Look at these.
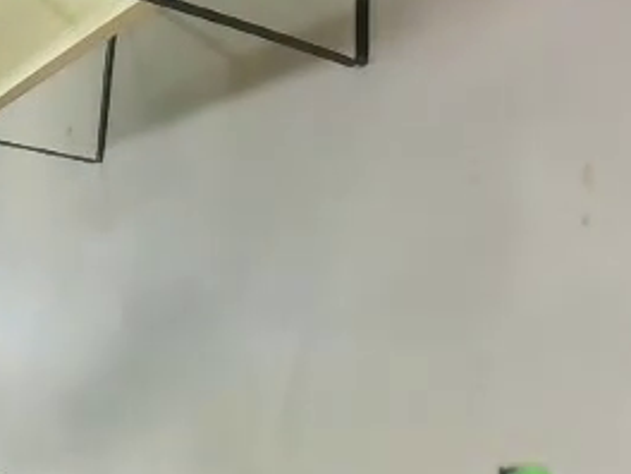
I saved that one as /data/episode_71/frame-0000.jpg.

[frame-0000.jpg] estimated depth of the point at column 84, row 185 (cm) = 90
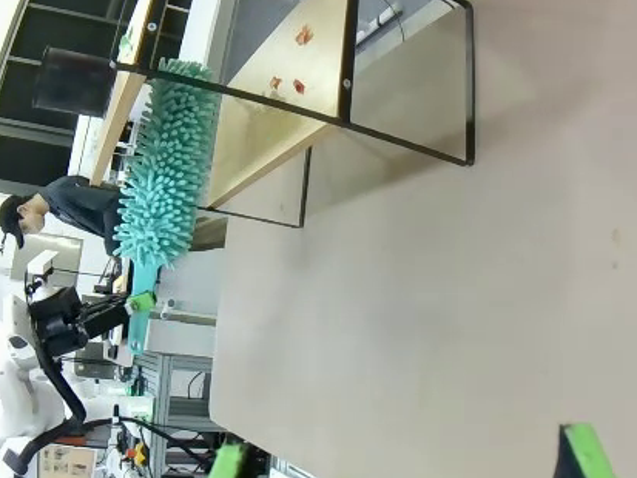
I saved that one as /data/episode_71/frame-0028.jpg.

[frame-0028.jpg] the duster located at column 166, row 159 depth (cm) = 72
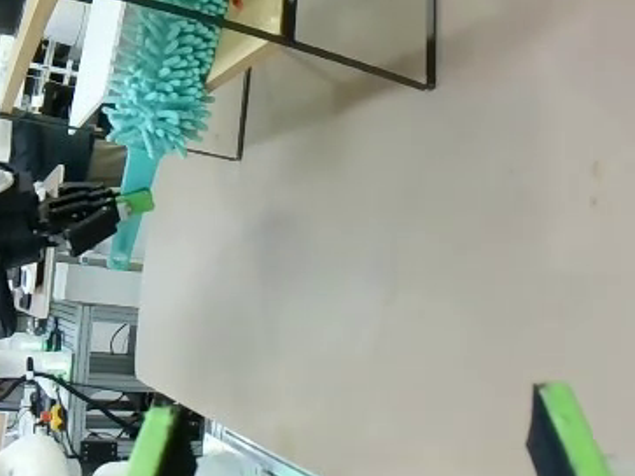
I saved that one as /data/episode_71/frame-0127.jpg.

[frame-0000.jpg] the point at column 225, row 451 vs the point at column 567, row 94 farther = point at column 225, row 451
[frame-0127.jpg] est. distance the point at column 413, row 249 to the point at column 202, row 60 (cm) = 27
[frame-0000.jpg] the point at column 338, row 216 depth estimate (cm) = 58
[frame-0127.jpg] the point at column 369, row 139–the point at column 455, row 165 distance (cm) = 13
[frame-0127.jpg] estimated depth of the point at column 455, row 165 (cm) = 53
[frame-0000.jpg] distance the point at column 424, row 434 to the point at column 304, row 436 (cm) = 11
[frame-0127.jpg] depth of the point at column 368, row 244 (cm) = 62
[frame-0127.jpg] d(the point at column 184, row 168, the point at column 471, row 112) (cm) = 68
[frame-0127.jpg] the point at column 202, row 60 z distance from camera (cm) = 59
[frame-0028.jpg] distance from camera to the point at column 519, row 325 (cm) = 46
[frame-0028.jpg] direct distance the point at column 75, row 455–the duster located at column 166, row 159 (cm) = 281
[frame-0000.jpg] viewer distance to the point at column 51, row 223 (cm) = 96
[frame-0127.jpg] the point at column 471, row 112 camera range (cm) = 52
